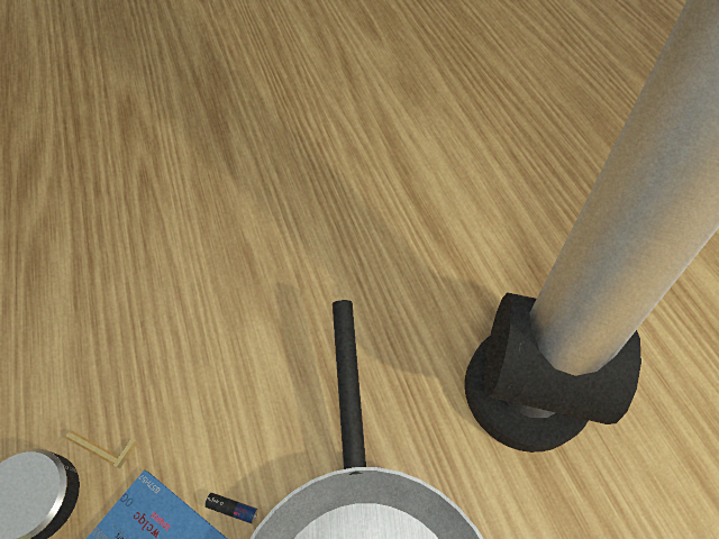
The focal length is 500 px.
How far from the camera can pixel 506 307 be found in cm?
46.1

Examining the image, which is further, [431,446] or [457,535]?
[431,446]

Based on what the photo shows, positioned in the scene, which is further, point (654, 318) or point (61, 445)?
point (654, 318)

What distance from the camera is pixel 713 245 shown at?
0.654 metres

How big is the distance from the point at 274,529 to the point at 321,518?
0.050m

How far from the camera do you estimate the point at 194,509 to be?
49.2 cm

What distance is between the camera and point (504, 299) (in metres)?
0.475

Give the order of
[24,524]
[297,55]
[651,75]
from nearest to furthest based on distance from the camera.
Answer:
[651,75], [24,524], [297,55]

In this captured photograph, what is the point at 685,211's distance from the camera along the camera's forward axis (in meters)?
0.278

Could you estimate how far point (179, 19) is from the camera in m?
0.911

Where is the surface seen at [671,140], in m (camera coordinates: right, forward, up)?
(0.163, 0.260, 0.067)

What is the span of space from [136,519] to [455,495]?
1.026 ft

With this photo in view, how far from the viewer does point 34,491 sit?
468 mm

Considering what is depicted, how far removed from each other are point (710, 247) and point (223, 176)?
67.0cm

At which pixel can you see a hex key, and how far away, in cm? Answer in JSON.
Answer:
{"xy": [101, 450], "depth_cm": 51.3}

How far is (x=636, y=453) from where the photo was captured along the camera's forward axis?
1.704 feet

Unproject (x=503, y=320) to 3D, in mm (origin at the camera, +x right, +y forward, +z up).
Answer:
(133, 458, -47)

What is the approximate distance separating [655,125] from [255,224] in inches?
19.89

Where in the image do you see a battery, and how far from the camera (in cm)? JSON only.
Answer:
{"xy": [231, 508], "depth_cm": 47.9}
